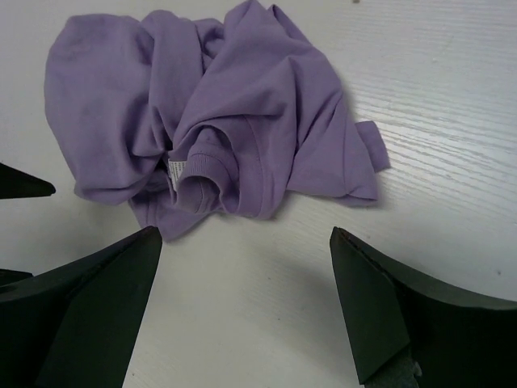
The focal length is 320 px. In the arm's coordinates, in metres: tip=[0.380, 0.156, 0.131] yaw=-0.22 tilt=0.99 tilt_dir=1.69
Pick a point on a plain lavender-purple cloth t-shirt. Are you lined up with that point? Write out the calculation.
Plain lavender-purple cloth t-shirt: at (236, 99)
Where the gripper would land if lowered straight down: (318, 223)
Gap right in the picture ≈ -0.034 m
Gap up in the picture ≈ 0.083 m
Picture right, in the arm's axes = (cos(yaw), sin(yaw)) = (cos(-0.22), sin(-0.22)) = (0.976, -0.218)
Picture up, in the arm's axes = (-sin(yaw), cos(yaw)) = (0.218, 0.976)
Move = gap right × picture right + gap up × picture up = -0.034 × (0.976, -0.218) + 0.083 × (0.218, 0.976) = (-0.015, 0.088) m
New position = tip + move = (0.380, 0.156) + (-0.015, 0.088) = (0.365, 0.244) m
Length of the move = √((-0.015)² + 0.088²) = 0.089 m
Lined up (within 0.02 m)? 0.089 ≥ 0.02, so no
